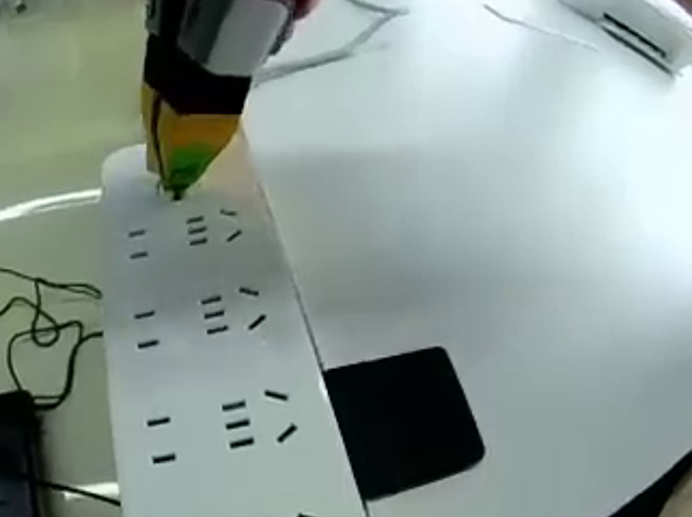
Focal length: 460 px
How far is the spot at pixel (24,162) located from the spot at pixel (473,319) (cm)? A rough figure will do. The spot at pixel (473,319) lies at a distance from the spot at pixel (24,162) of about 157 cm.
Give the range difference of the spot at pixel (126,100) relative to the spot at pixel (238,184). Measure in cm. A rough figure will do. The front-to-back separation from the spot at pixel (238,184) back to the spot at pixel (126,100) is 136 cm.
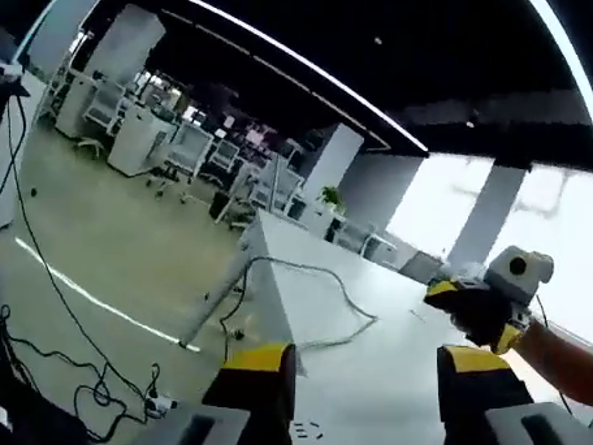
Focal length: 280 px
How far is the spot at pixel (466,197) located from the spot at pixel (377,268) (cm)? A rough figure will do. The spot at pixel (377,268) lies at a distance from the spot at pixel (466,197) of about 320 cm.
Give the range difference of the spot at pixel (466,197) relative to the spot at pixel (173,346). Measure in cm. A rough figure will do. The front-to-back separation from the spot at pixel (173,346) back to the spot at pixel (466,197) is 217 cm.
